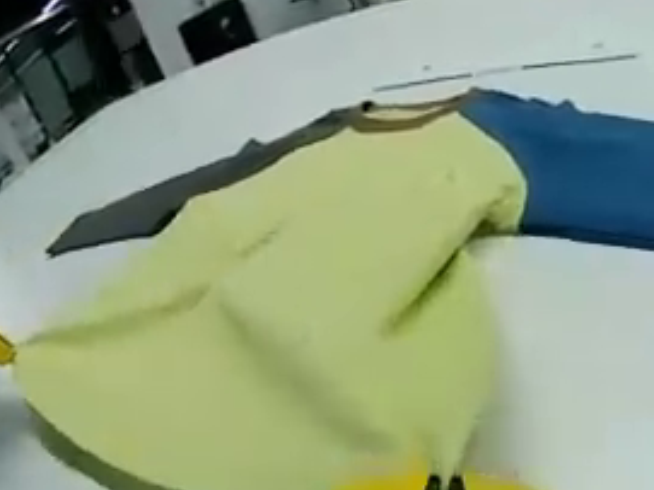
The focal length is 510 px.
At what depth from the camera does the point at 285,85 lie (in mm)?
761

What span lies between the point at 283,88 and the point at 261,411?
62.7cm

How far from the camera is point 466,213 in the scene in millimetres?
278

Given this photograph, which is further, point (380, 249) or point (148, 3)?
point (148, 3)

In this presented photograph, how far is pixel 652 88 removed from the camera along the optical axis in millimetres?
337

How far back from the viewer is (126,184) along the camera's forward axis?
0.694 meters

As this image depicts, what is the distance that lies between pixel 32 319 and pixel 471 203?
17.48 inches

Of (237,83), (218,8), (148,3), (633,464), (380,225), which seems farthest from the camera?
(148,3)

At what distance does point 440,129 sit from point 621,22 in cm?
31.3

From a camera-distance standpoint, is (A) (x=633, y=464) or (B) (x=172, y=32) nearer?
(A) (x=633, y=464)

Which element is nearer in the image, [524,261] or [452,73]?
[524,261]

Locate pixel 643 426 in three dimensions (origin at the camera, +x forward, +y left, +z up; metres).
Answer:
(0.150, -0.111, -0.068)

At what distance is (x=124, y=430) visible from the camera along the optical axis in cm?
24.9

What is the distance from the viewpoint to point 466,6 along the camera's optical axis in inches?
31.49

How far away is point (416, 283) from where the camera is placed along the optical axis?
0.239m

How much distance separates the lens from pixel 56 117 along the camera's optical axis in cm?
502.8

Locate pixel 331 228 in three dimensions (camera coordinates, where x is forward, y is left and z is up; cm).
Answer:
(32.2, -0.3, 1.0)

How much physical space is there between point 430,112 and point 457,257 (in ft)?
0.731

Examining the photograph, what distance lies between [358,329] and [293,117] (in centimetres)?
43.5

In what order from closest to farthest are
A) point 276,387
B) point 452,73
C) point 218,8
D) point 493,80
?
point 276,387 → point 493,80 → point 452,73 → point 218,8

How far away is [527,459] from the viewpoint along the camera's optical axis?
163mm

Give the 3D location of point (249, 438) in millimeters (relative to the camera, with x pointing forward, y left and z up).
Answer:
(202, 35, -80)

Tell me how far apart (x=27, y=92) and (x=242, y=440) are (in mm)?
5863
